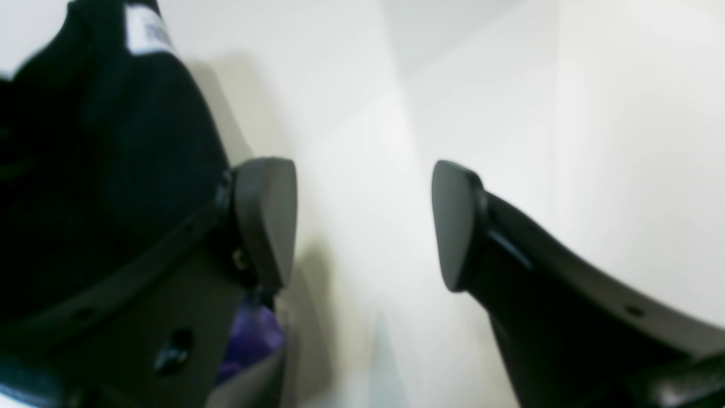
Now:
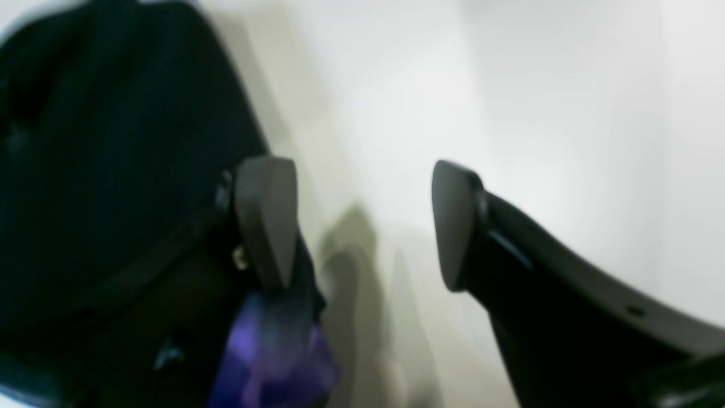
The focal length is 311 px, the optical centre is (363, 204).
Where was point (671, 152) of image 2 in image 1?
[562, 179]
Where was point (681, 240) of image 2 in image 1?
[576, 248]
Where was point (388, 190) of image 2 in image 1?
[343, 220]
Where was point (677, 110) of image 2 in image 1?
[565, 146]
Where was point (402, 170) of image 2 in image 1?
[354, 204]
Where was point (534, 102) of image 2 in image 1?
[456, 145]
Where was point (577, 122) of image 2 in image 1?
[489, 159]
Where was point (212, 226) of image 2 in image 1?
on the gripper
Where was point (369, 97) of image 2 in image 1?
[325, 145]
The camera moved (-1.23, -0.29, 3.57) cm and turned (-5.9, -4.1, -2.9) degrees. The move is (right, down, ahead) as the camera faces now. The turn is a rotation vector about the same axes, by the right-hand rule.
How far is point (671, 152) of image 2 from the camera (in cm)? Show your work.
Same point in image 1: (562, 179)
Lens distortion: small
Corrected for the turn = (562, 179) rotated by (5.9, 4.1, 2.9) degrees = (600, 156)
Parallax in x = 600 - 671 = -71 px
Pixels from centre = 600 - 363 = 237 px
Depth = (focal length · move right - pixels from centre · move ahead) / parallax = (311 · (-1.23) - 237 · 3.57) / (-71) = (-382.53 - 846.09) / (-71) = -1228.62 / (-71) = 17.3 cm
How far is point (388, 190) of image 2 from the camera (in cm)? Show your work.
Same point in image 1: (343, 220)
Lens distortion: small
Corrected for the turn = (343, 220) rotated by (5.9, 4.1, 2.9) degrees = (365, 187)
Parallax in x = 365 - 388 = -23 px
Pixels from centre = 365 - 363 = 2 px
Depth = (focal length · move right - pixels from centre · move ahead) / parallax = (311 · (-1.23) - 2 · 3.57) / (-23) = (-382.53 - 7.14) / (-23) = -389.67 / (-23) = 16.9 cm
